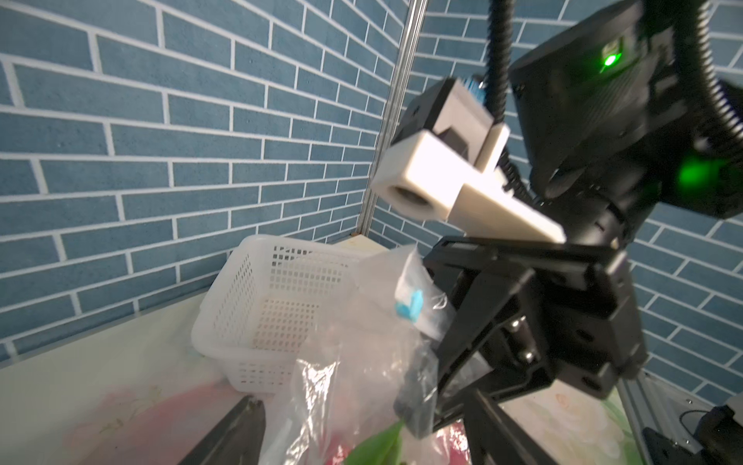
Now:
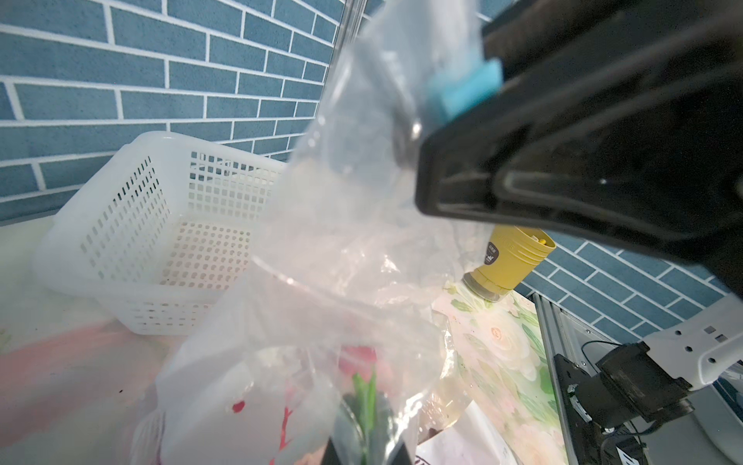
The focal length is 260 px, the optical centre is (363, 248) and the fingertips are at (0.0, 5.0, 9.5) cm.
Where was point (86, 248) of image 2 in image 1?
[215, 325]
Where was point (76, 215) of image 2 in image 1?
[211, 303]
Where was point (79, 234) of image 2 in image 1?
[213, 315]
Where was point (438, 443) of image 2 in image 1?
out of view
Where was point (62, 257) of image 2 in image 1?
[204, 332]
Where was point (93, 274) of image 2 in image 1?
[218, 343]
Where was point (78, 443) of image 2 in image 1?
out of view
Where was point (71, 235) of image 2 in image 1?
[209, 317]
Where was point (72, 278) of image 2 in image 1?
[212, 346]
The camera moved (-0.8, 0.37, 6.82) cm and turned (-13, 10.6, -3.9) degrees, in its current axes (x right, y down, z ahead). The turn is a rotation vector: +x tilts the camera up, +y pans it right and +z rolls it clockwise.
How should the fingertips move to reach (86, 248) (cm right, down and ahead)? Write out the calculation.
In image 1: (215, 325)
Lens distortion: small
Corrected for the turn = (215, 325) rotated by (13, -10.6, 3.9) degrees = (147, 257)
Parallax in x = 147 - 86 = 61 px
Pixels from centre = 147 - 363 = -216 px
Depth = (focal length · move right - pixels from centre · move ahead) / parallax = (260 · (-0.8) - (-216) · 6.82) / 61 = (-208 - (-1473.12)) / 61 = 1265.12 / 61 = 20.7 cm
Right of the camera = (x - centre x) · depth / focal length = (86 - 363) · 20.7 / 260 = -22.1 cm
Down from the camera = (y - centre y) · depth / focal length = (248 - 248) · 20.7 / 260 = 0.0 cm
From the fingertips = (right, down, depth) - fingertips = (-22.1, 0.0, 20.7) - (0.0, 5.0, 9.5) = (-22.1, -5.0, 11.2) cm
Between the fingers? no
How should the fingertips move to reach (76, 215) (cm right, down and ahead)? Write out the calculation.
In image 1: (211, 303)
Lens distortion: small
Corrected for the turn = (211, 303) rotated by (13, -10.6, 3.9) degrees = (140, 233)
Parallax in x = 140 - 76 = 64 px
Pixels from centre = 140 - 363 = -223 px
Depth = (focal length · move right - pixels from centre · move ahead) / parallax = (260 · (-0.8) - (-223) · 6.82) / 64 = (-208 - (-1520.86)) / 64 = 1312.86 / 64 = 20.5 cm
Right of the camera = (x - centre x) · depth / focal length = (76 - 363) · 20.5 / 260 = -22.6 cm
Down from the camera = (y - centre y) · depth / focal length = (215 - 248) · 20.5 / 260 = -2.6 cm
From the fingertips = (right, down, depth) - fingertips = (-22.6, -2.6, 20.5) - (0.0, 5.0, 9.5) = (-22.6, -7.6, 11.0) cm
Between the fingers? no
